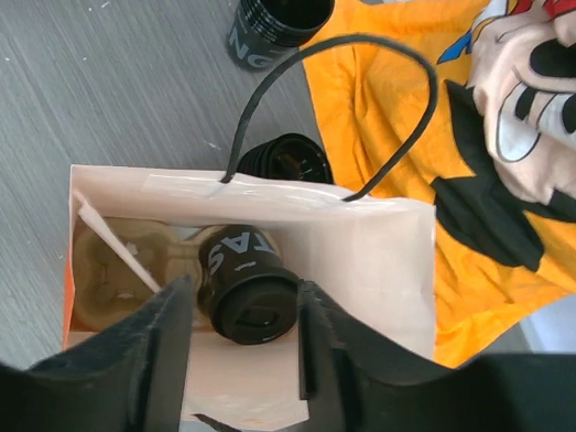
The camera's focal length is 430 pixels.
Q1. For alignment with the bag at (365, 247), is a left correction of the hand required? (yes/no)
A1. No.

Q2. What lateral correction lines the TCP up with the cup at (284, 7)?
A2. Right 3.6cm.

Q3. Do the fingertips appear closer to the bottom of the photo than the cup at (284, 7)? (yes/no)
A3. Yes.

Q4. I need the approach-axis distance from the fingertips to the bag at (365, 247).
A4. About 11.9cm.

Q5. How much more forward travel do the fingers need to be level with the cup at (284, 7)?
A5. About 41.6cm.

